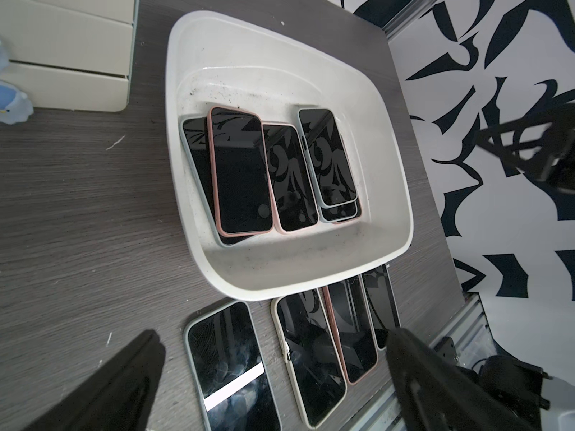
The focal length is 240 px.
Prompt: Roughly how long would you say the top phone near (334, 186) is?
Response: It's 14.7 cm long.

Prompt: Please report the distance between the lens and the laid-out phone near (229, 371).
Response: About 25.3 cm from the camera.

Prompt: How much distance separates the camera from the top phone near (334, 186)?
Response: It's 37.9 cm away.

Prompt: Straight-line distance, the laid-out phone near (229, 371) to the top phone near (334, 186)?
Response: approx 27.2 cm

